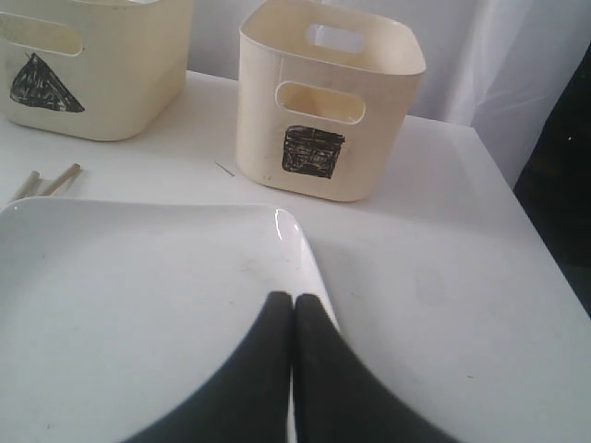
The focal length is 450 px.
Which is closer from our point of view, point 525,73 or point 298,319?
point 298,319

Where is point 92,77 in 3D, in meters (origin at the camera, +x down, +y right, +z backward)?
(-0.120, -0.193, -0.441)

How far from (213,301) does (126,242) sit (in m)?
0.093

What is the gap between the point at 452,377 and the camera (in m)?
0.299

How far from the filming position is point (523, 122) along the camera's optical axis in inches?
27.38

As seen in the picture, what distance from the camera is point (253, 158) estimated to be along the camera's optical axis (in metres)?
0.431

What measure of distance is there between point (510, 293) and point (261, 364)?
35.4 cm

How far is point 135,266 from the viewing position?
0.340m

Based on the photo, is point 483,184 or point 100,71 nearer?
point 100,71

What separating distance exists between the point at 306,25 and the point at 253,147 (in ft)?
0.710

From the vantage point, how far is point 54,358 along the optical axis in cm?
26.9

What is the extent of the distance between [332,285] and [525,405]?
147 mm

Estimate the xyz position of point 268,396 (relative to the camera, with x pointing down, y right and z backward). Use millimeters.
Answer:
(28, -4, -66)

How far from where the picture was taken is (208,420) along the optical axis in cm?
6.1

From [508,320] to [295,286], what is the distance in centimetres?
30.1

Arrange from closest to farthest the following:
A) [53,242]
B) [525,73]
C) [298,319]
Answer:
[298,319], [53,242], [525,73]

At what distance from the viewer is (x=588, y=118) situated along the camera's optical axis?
34.42 inches

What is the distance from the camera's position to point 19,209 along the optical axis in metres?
0.350

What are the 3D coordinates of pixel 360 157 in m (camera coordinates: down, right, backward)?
(-0.040, 0.059, -0.404)

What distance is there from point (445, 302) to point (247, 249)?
161mm

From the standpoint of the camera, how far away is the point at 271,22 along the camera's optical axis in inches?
19.56

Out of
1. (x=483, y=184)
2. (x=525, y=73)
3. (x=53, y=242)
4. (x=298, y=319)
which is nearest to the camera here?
(x=298, y=319)

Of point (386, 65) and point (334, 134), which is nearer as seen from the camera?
point (334, 134)
